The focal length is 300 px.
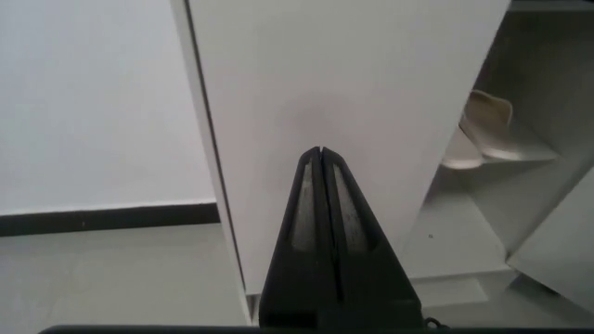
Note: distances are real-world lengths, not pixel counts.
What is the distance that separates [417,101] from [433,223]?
0.385 m

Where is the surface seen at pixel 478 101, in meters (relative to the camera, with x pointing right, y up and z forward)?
(0.281, 0.105, 0.467)

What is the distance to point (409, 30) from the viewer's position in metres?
0.216

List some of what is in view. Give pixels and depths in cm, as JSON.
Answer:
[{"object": "white slippers", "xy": [487, 125], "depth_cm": 45.1}]

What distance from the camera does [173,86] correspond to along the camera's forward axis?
1.612 feet

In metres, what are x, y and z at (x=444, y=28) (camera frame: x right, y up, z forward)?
(0.107, 0.102, 0.219)

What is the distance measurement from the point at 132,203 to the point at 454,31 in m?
0.659

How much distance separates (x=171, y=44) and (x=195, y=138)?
171 mm

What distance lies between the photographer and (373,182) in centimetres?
32.2

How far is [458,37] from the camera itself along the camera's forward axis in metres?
0.225

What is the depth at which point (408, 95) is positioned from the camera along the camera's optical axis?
0.832 ft

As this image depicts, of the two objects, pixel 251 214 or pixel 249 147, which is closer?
pixel 249 147

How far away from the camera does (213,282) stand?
61.5cm

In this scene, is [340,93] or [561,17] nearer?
[340,93]

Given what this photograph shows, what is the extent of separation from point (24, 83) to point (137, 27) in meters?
0.209

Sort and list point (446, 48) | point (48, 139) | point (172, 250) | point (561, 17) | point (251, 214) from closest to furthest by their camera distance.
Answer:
point (446, 48) < point (251, 214) < point (561, 17) < point (48, 139) < point (172, 250)

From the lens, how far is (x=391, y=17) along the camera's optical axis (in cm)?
20.8

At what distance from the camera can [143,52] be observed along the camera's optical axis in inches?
17.81
